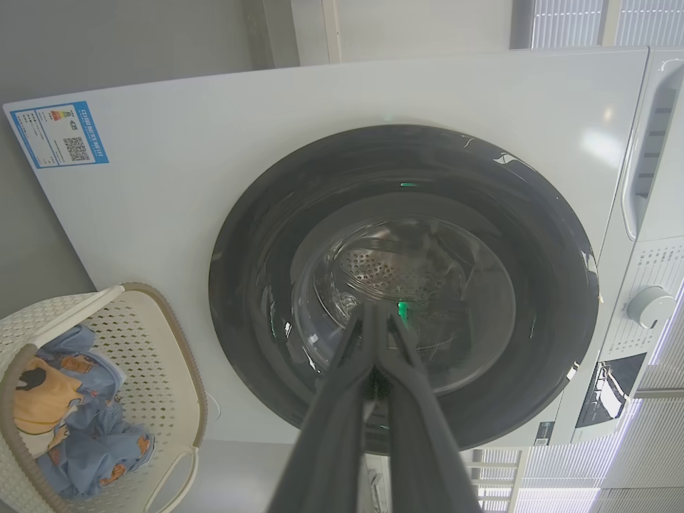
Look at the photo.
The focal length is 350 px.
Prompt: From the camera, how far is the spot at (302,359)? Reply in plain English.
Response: It's about 51.5 centimeters away.

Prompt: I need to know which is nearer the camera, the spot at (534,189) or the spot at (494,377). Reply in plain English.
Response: It's the spot at (534,189).

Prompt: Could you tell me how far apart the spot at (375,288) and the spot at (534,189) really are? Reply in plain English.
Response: Estimated: 23.7 centimeters.

